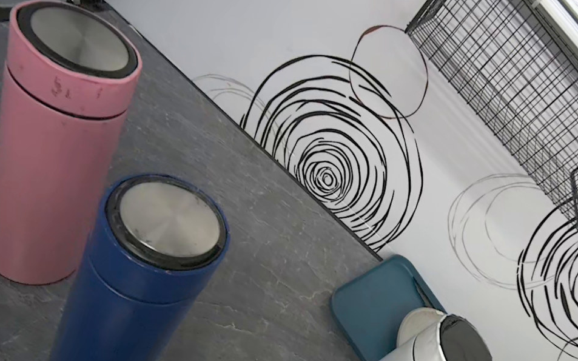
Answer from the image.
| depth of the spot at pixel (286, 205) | 63.5 centimetres |
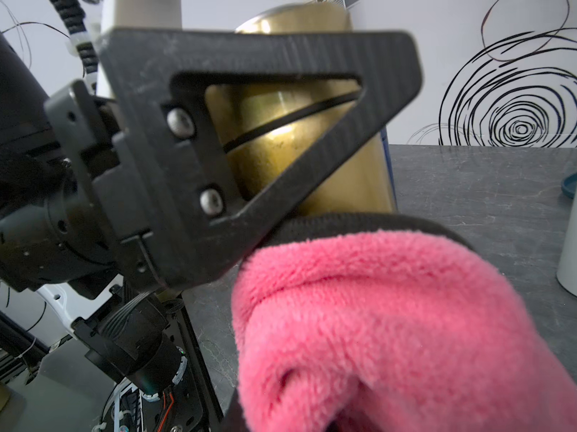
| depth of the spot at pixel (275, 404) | 5.4 centimetres |
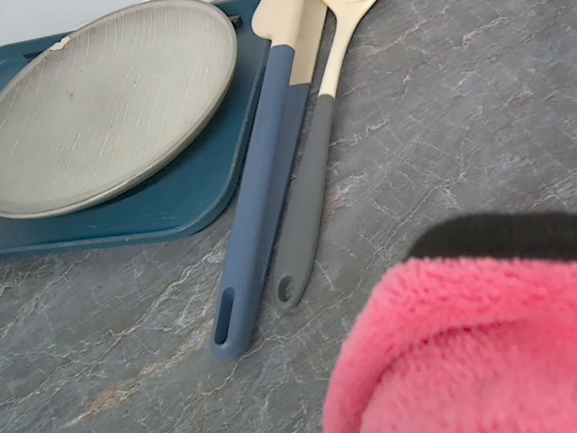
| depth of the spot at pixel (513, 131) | 25.4 centimetres |
